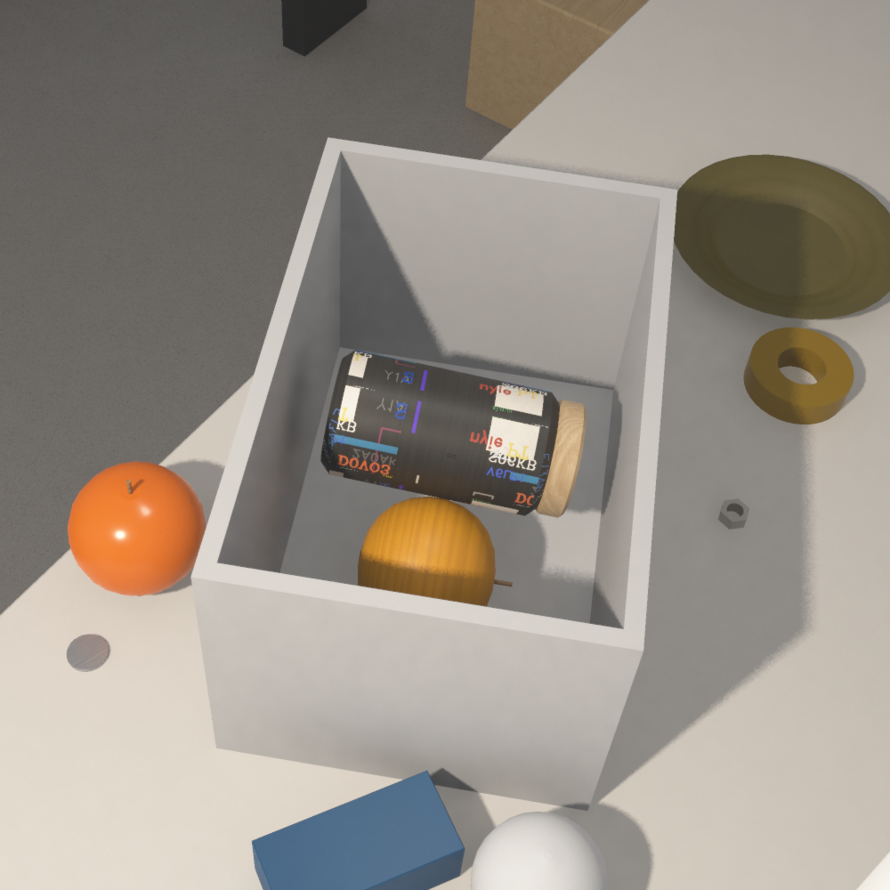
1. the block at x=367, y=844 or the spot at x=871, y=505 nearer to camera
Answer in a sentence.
Looking at the block at x=367, y=844 and the spot at x=871, y=505, what sits nearer the lens is the block at x=367, y=844.
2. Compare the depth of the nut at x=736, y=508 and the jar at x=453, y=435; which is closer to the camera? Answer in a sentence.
Of the jar at x=453, y=435 and the nut at x=736, y=508, the one nearer the lens is the jar.
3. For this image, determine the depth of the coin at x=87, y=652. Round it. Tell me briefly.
The coin at x=87, y=652 is at a depth of 78 cm.
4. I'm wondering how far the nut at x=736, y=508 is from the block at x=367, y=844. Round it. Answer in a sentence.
The actual distance between the block at x=367, y=844 and the nut at x=736, y=508 is close to 32 cm.
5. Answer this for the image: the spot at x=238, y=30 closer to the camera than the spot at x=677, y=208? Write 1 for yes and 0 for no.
0
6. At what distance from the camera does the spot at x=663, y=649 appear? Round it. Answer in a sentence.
Relative to the camera, the spot at x=663, y=649 sits at a depth of 81 cm.
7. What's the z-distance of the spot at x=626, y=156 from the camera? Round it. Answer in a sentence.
The camera sees the spot at x=626, y=156 at a depth of 107 cm.
